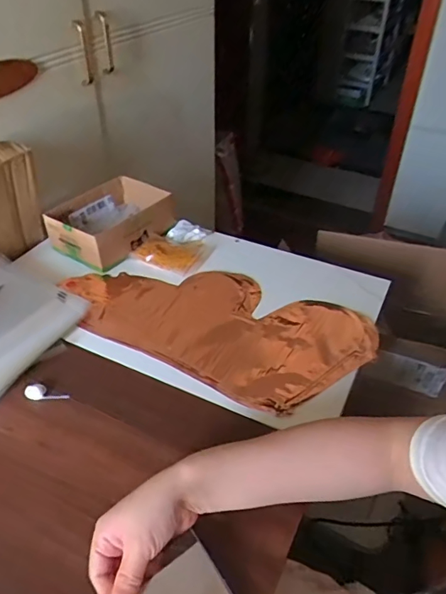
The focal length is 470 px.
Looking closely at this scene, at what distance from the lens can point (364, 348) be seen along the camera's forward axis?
65.8 centimetres

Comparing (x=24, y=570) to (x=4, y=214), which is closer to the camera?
(x=24, y=570)

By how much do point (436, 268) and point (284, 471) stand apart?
76.2 centimetres

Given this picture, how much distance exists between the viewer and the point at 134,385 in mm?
596

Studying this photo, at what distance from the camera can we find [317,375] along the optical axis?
2.023ft

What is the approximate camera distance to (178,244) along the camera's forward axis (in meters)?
0.828

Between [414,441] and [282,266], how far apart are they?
469mm

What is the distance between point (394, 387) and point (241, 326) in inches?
13.51

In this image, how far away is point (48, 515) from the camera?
0.468 m

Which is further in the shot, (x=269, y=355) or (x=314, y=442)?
(x=269, y=355)

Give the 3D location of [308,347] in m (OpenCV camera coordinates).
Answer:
(0.119, 0.070, 0.650)

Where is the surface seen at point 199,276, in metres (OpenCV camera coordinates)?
(-0.039, -0.033, 0.766)

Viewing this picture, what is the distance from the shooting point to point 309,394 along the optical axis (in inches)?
23.02

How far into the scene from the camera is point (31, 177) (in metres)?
0.756

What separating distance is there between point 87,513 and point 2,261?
44.0 centimetres

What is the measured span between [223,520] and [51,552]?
16.5 centimetres

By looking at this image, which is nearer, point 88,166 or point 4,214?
point 4,214

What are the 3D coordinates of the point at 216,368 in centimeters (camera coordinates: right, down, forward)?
(-0.9, 9.5, 61.8)

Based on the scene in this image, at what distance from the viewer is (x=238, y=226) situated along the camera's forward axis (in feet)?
9.651

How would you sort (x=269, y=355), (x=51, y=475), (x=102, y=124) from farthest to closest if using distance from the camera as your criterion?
(x=102, y=124) → (x=269, y=355) → (x=51, y=475)

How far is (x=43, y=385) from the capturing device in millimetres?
582

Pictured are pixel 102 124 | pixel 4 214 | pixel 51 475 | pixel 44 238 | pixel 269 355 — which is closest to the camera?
pixel 51 475

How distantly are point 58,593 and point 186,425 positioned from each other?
205mm
